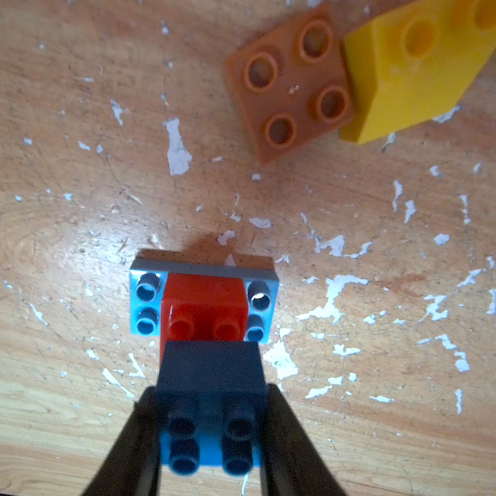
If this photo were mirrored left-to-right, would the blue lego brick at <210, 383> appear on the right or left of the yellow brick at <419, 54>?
right
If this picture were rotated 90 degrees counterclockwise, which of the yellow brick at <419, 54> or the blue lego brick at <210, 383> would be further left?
the yellow brick
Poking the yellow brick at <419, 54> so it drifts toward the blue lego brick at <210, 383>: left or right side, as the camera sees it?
right
